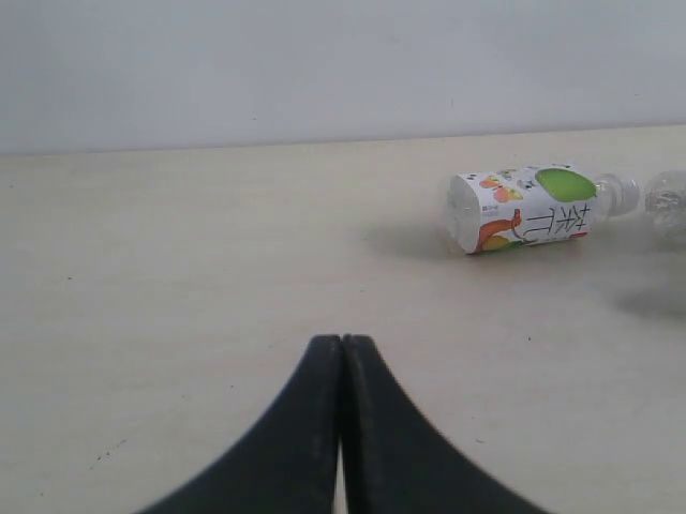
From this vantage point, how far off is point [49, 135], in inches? 25.5 inches
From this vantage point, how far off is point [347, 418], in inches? 3.8 inches
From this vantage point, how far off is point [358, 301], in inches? 16.0 inches
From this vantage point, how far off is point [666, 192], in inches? 17.9 inches
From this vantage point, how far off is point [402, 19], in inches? 23.9 inches
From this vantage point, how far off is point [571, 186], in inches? 17.0 inches
